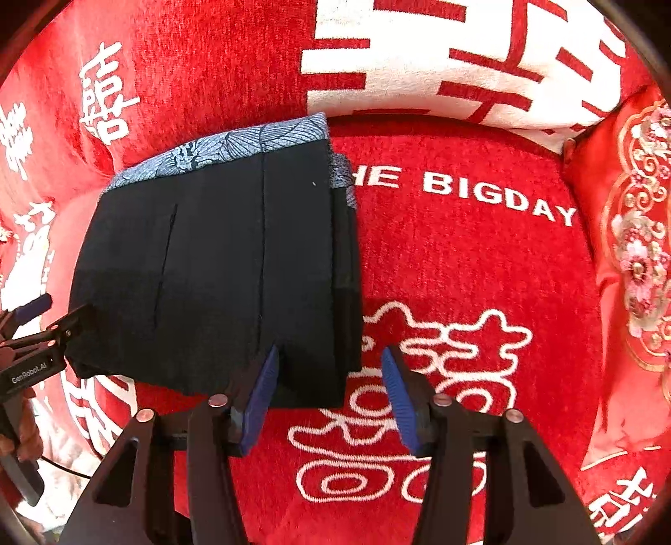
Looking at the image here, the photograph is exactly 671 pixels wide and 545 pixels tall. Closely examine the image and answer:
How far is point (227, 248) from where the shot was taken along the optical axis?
175mm

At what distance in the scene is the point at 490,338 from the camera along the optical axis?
158 millimetres

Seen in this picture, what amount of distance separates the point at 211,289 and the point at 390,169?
0.17 m

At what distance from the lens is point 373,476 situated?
0.15m

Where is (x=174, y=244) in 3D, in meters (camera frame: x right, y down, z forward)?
(-0.128, -0.033, 0.184)

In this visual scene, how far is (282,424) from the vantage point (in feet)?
0.55

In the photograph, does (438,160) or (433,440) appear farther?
(438,160)

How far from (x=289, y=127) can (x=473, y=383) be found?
0.24 metres

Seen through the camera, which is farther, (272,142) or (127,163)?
(127,163)

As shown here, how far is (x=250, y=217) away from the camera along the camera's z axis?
7.01 inches

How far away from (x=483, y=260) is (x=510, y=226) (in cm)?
4.5

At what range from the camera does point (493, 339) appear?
15.7 cm

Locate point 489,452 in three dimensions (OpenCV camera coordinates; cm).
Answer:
(5.3, 5.6, 6.0)

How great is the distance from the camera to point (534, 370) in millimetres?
144

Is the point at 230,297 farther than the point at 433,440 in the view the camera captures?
Yes

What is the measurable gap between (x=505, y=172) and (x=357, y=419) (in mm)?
248

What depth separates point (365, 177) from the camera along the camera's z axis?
0.20 metres
